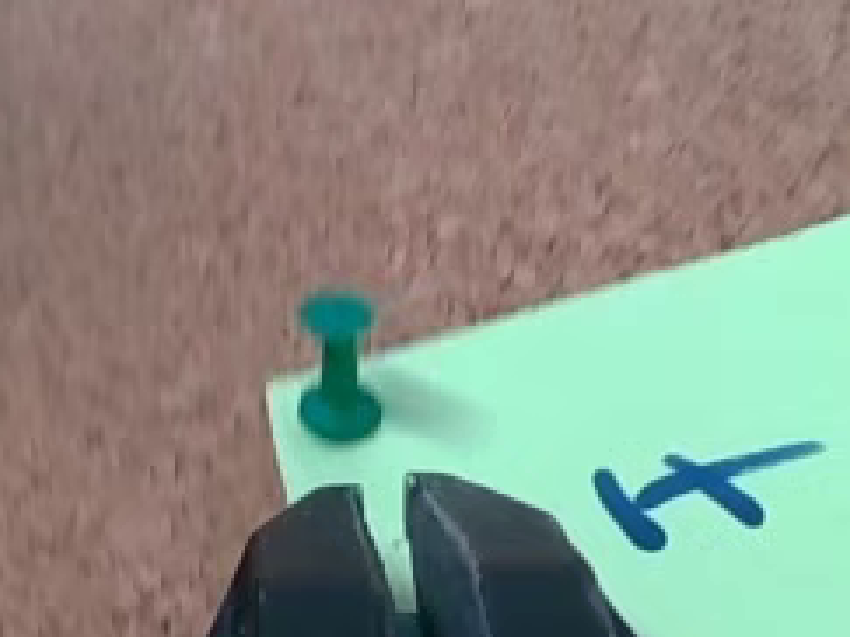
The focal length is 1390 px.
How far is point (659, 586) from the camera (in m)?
0.108
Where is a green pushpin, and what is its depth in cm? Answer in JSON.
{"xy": [337, 407], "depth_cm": 12.6}
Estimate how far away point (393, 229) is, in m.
0.144
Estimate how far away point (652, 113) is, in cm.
14.9
